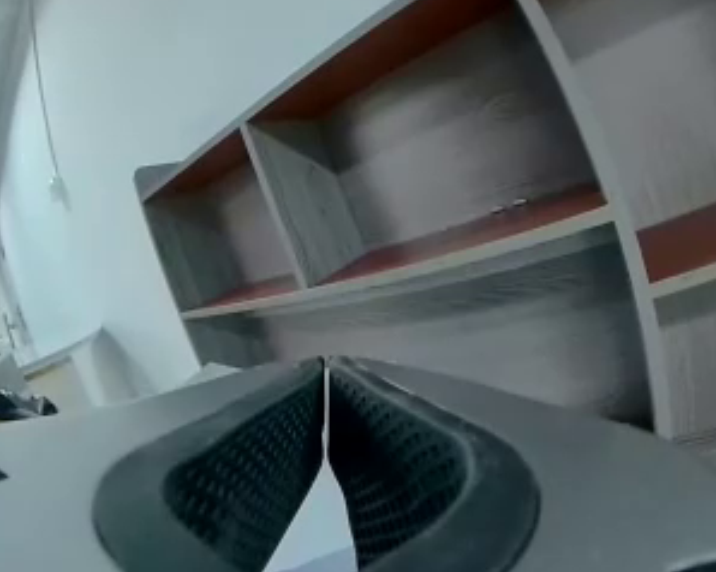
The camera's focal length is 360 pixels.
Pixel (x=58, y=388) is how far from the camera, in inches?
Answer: 33.9 in.
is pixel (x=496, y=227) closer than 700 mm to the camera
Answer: Yes.
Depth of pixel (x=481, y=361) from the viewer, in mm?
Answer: 475 mm.
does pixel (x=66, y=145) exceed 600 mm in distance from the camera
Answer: Yes.
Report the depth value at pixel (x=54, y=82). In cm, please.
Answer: 100.5 cm.
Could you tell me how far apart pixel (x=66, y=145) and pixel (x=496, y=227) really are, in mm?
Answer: 1507 mm.
